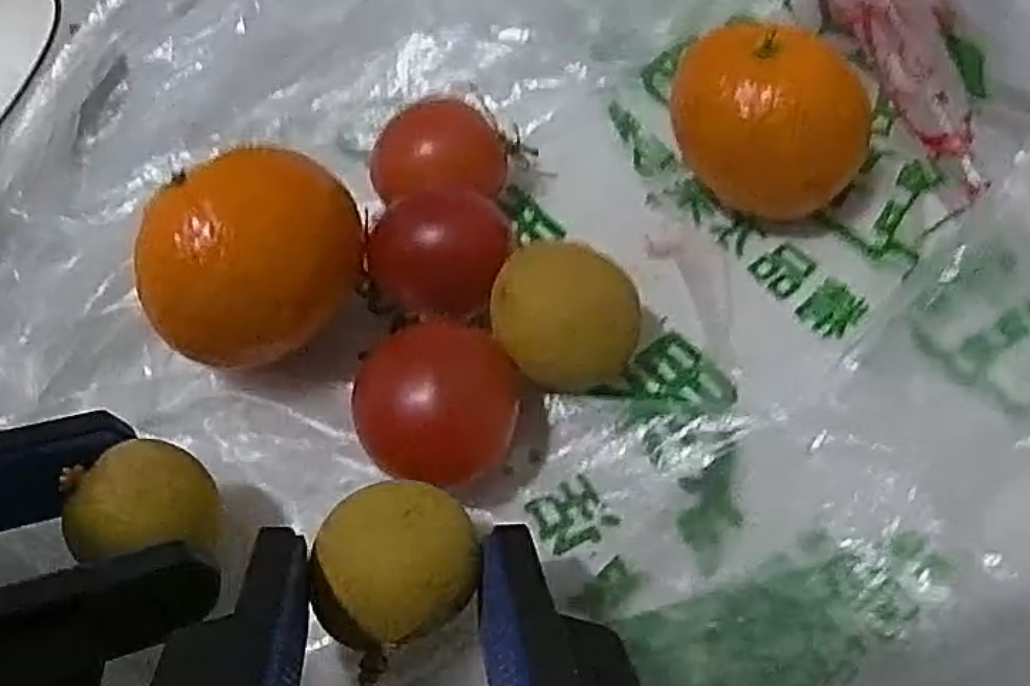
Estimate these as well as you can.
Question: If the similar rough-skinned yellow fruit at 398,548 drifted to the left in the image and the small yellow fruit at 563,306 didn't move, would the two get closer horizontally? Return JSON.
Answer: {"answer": "no"}

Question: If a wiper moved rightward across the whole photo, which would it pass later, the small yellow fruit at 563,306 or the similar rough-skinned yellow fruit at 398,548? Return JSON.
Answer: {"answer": "the small yellow fruit"}

